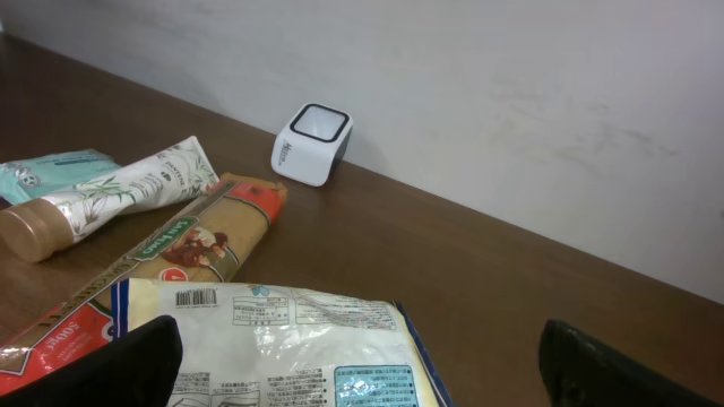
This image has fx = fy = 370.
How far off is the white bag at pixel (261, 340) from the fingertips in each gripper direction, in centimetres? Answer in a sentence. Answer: The displacement from the fingertips to the white bag in the end-effector frame is 6.8 centimeters left, 12.1 centimeters down and 11.8 centimeters forward.
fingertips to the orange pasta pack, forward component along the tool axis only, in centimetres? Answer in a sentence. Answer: The approach depth from the fingertips to the orange pasta pack is about 17.7 centimeters.
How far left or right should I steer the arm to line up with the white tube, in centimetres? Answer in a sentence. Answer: The left/right displacement of the white tube relative to the tool tip is 22.4 centimeters left.
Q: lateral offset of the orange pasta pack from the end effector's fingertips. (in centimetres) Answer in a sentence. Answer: The side-to-side move that centers the gripper on the orange pasta pack is 15.3 centimeters left.
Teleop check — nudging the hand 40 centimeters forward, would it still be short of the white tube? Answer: no
